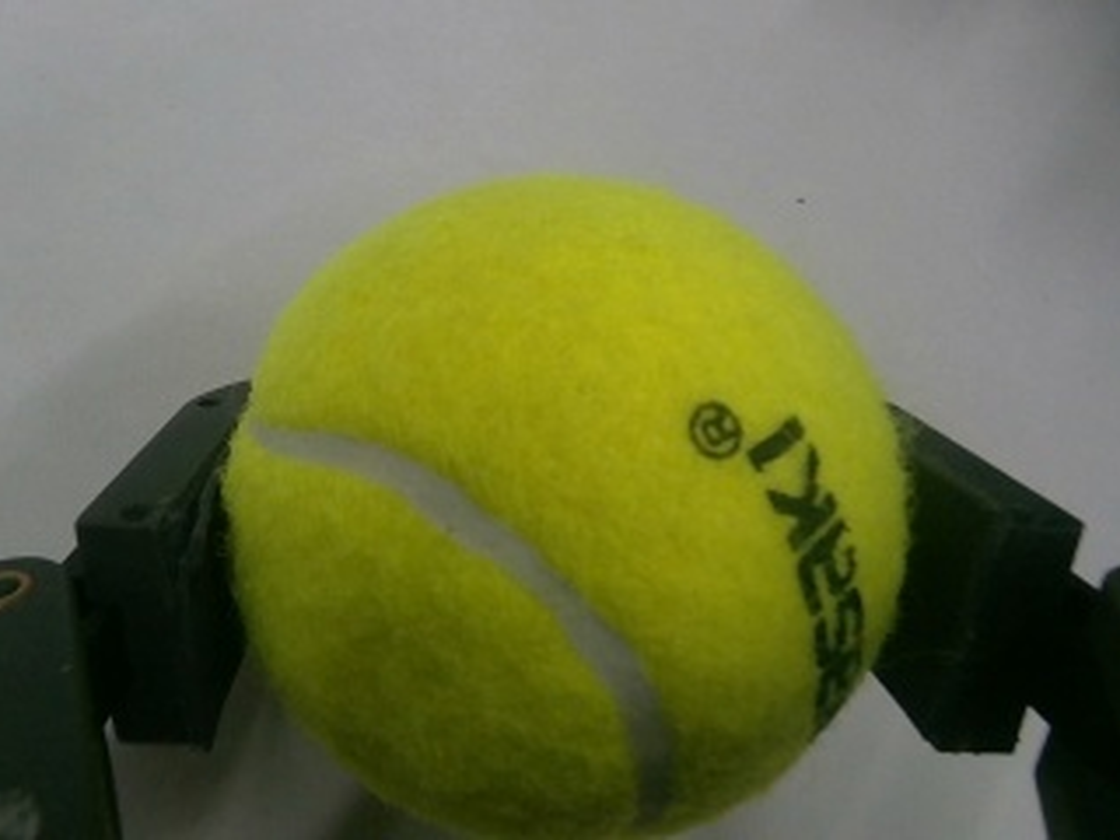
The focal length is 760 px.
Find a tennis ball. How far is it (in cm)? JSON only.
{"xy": [568, 477], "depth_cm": 4.5}
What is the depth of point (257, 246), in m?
0.122
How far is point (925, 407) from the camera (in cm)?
14.5
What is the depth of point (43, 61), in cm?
12.3
